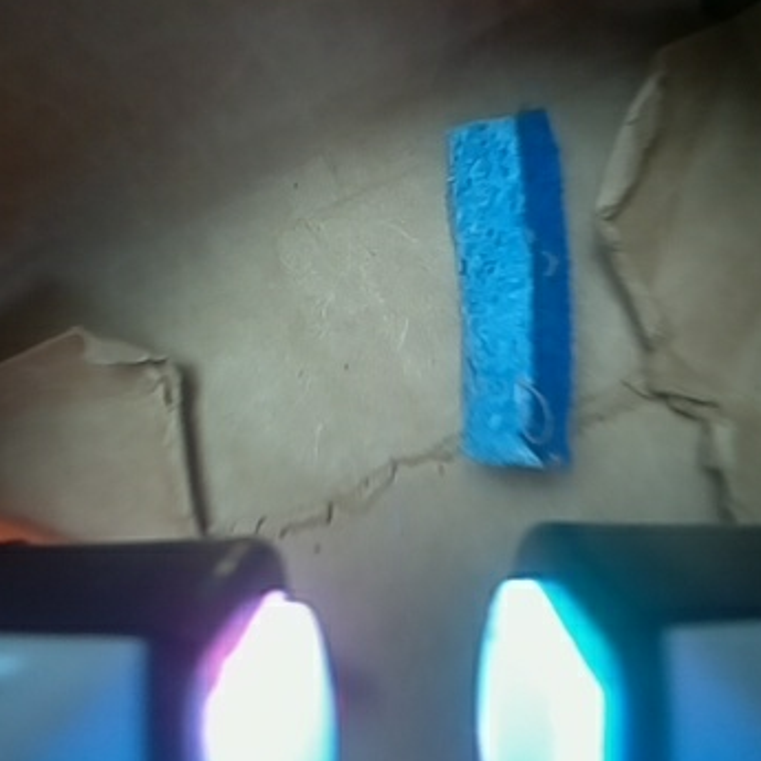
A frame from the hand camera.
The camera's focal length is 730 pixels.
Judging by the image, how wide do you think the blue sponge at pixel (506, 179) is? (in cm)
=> approx. 2.0 cm
